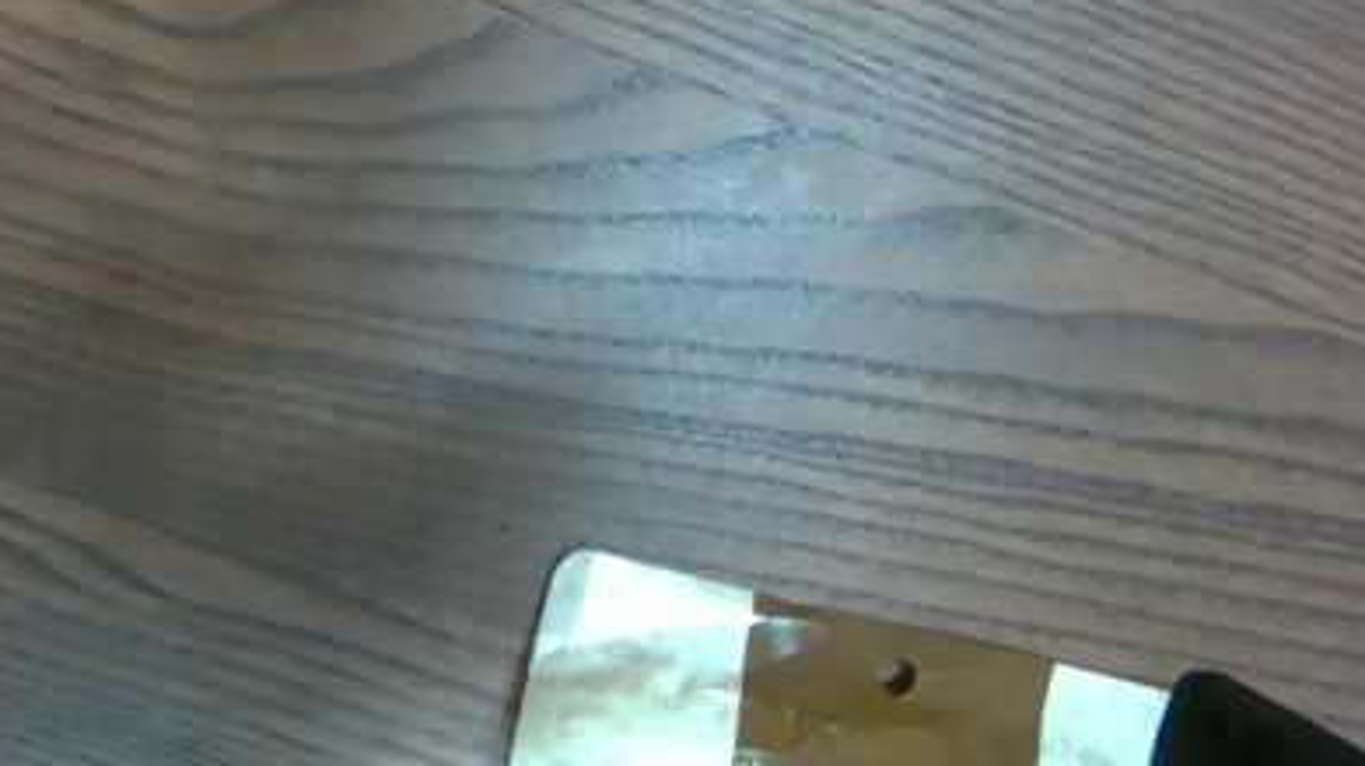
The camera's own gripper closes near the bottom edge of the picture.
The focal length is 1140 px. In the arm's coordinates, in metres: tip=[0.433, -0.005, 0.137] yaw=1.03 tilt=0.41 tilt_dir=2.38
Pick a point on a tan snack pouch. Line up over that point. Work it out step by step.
Tan snack pouch: pixel (726, 753)
Where the gripper would land: (463, 455)
Gap right in the picture: about 0.058 m
Gap up in the picture: about -0.068 m
Picture right, in the arm's axes = (cos(yaw), sin(yaw)) = (cos(1.03), sin(1.03)) = (0.515, 0.857)
Picture up, in the arm's axes = (-sin(yaw), cos(yaw)) = (-0.857, 0.515)
Move = gap right * picture right + gap up * picture up = 0.058 * (0.515, 0.857) + (-0.068) * (-0.857, 0.515) = (0.088, 0.015) m
Target = tip + move = (0.433, -0.005) + (0.088, 0.015) = (0.521, 0.010) m
Distance to move = sqrt(0.088^2 + 0.015^2) = 0.089 m
Lined up before moving (within 0.02 m)? 0.089 >= 0.02, so no
